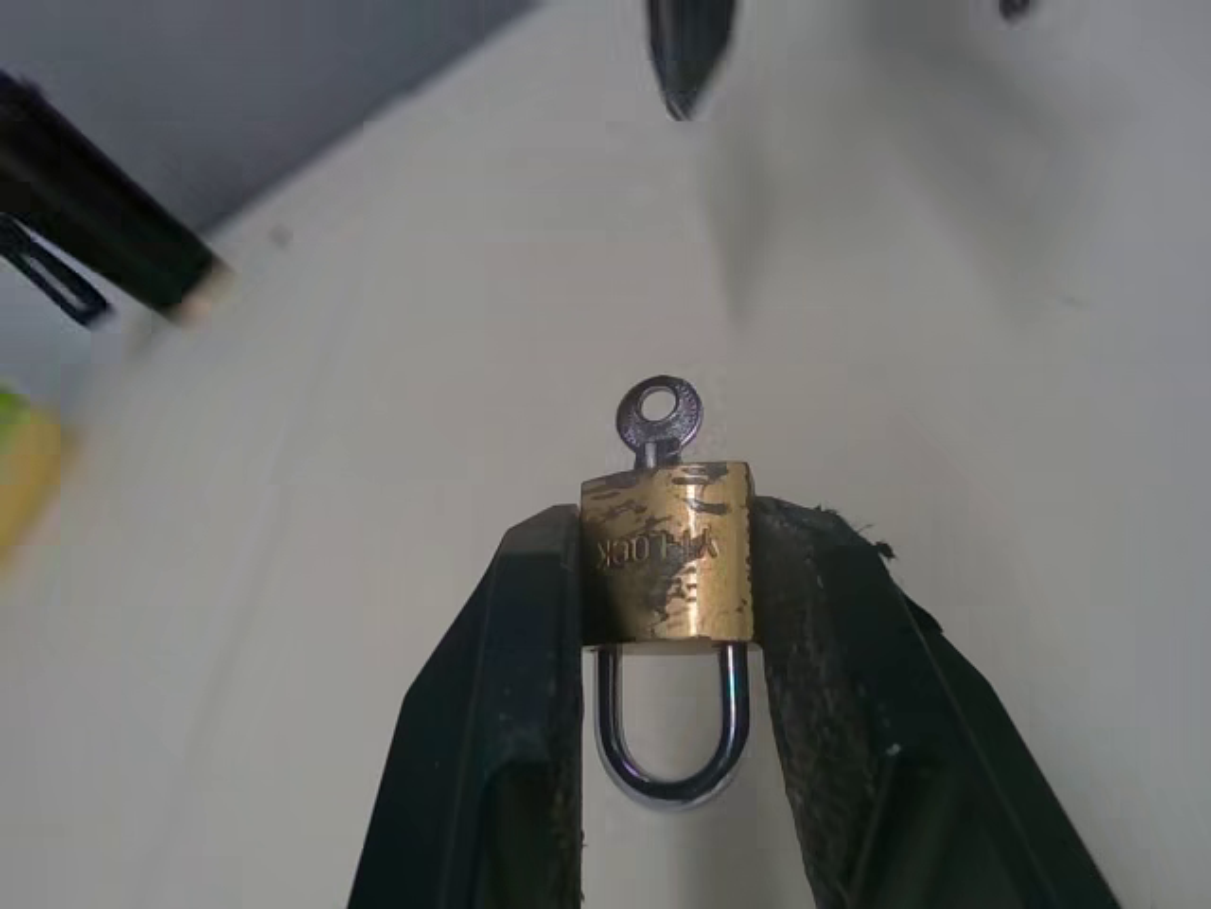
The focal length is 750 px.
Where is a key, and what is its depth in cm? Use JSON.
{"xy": [655, 417], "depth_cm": 10.6}
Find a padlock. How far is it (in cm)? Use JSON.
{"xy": [668, 555], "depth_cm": 9.1}
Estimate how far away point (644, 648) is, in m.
0.094
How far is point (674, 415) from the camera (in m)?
0.103
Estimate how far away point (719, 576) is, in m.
0.089
